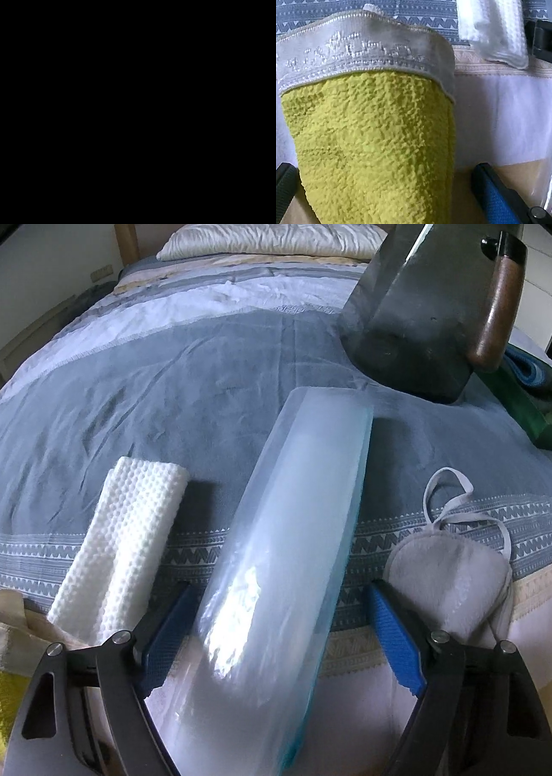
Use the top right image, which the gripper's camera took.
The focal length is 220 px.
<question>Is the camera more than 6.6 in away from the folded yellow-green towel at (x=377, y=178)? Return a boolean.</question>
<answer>False</answer>
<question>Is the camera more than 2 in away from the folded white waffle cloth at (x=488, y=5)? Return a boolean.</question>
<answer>True</answer>
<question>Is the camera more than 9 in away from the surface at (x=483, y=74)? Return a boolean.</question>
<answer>False</answer>
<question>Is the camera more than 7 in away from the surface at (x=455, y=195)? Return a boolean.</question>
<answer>False</answer>
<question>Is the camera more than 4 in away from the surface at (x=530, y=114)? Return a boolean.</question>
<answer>True</answer>
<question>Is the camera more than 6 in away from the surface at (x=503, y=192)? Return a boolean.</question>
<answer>False</answer>
